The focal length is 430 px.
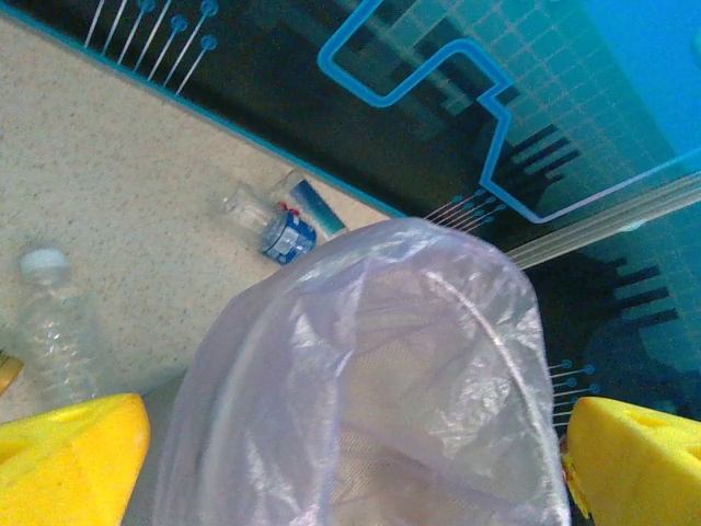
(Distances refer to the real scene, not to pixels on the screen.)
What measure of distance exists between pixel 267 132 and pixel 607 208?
0.681m

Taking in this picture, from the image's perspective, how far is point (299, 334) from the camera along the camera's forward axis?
0.149m

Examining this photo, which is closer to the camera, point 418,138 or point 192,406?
point 192,406

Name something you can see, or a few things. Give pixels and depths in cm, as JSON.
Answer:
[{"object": "blue-labelled bottle", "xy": [287, 232], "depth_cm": 51.2}]

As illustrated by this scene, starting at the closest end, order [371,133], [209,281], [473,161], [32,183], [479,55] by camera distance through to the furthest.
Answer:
[32,183] → [209,281] → [479,55] → [371,133] → [473,161]

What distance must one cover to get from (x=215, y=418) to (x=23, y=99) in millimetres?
447

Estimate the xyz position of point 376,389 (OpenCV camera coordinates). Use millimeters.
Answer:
(22, 107, 359)

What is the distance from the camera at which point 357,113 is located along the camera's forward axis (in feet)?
2.031

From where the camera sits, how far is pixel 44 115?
1.408 feet

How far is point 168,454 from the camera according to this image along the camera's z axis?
170 mm

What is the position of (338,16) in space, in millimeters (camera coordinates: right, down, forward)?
(-13, -284, 491)

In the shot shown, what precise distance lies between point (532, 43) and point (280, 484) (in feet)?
1.930

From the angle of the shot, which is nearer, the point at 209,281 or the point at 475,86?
the point at 209,281

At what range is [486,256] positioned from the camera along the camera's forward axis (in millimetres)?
266

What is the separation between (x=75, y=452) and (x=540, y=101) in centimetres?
68.4

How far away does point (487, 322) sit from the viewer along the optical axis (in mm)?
293

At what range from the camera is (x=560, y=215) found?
866 millimetres

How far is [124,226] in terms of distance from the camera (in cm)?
44.1
